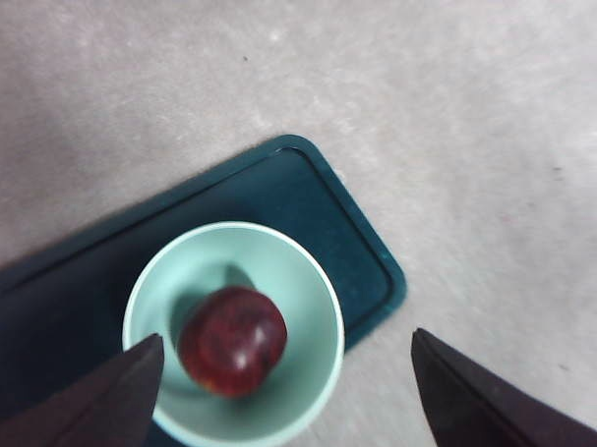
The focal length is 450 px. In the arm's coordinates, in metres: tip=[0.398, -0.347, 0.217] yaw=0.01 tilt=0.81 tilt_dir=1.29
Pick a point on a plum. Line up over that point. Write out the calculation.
Plum: pixel (234, 341)
Going straight down, the gripper lands at: (220, 387)
Gap right in the picture: about 0.004 m
Gap up in the picture: about 0.023 m
Picture right, in the arm's axes = (cos(yaw), sin(yaw)) = (cos(0.01), sin(0.01)) = (1.000, 0.010)
Picture up, in the arm's axes = (-sin(yaw), cos(yaw)) = (-0.010, 1.000)
Move = gap right * picture right + gap up * picture up = 0.004 * (1.000, 0.010) + 0.023 * (-0.010, 1.000) = (0.004, 0.023) m
Goal = tip + move = (0.398, -0.347) + (0.004, 0.023) = (0.402, -0.324) m
Distance to move = sqrt(0.004^2 + 0.023^2) = 0.023 m
Already lined up (within 0.02 m)? 0.023 >= 0.02, so no
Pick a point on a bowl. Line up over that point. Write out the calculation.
Bowl: pixel (326, 295)
Going straight down, the gripper lands at: (220, 387)
Gap right in the picture: about 0.060 m
Gap up in the picture: about 0.054 m
Picture right, in the arm's axes = (cos(yaw), sin(yaw)) = (cos(0.01), sin(0.01)) = (1.000, 0.010)
Picture up, in the arm's axes = (-sin(yaw), cos(yaw)) = (-0.010, 1.000)
Move = gap right * picture right + gap up * picture up = 0.060 * (1.000, 0.010) + 0.054 * (-0.010, 1.000) = (0.059, 0.055) m
Goal = tip + move = (0.398, -0.347) + (0.059, 0.055) = (0.457, -0.292) m
Distance to move = sqrt(0.059^2 + 0.055^2) = 0.081 m
Already lined up (within 0.02 m)? 0.081 >= 0.02, so no
